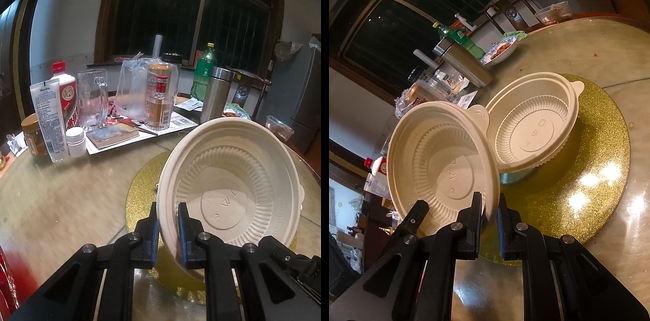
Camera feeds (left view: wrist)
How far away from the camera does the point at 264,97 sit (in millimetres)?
1312

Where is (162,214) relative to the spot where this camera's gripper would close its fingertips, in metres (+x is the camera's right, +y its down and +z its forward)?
(-0.006, -0.007, -0.038)

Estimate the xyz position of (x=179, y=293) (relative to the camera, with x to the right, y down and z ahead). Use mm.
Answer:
(19, 148, 121)

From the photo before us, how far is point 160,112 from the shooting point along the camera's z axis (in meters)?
0.35

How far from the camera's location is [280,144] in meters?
0.12

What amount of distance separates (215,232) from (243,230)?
35 millimetres

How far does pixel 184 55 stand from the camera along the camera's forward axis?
1.21m

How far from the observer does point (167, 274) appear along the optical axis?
13.9 centimetres

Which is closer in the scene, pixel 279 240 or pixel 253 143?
pixel 279 240

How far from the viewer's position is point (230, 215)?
0.14 metres

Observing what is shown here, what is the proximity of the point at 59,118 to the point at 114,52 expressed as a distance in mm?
1400

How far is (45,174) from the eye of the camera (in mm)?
251

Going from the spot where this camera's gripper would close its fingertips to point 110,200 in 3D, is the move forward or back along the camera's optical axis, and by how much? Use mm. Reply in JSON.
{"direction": "forward", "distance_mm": 106}

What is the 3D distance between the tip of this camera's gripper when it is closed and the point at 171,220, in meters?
0.04

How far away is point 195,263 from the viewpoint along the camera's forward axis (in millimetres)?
61

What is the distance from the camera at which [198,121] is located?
0.46 m

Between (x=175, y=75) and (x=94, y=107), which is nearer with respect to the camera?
(x=94, y=107)

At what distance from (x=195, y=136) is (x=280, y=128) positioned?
0.72 m

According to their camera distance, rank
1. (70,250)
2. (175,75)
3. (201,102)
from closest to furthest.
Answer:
(70,250), (175,75), (201,102)

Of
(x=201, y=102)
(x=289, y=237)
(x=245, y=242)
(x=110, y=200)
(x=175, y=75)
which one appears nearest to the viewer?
(x=289, y=237)

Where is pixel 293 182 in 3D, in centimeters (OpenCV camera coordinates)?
(13.3, 2.1, 10.8)

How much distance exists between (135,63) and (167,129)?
193 millimetres

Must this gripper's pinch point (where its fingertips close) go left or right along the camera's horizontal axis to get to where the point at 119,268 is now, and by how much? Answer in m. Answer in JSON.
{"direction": "left", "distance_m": 0.026}

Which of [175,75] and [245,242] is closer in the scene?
[245,242]

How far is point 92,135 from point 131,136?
8.7 cm

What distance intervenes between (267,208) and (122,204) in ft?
0.68

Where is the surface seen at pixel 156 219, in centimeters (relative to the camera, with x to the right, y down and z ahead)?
(-0.3, 3.7, 9.2)
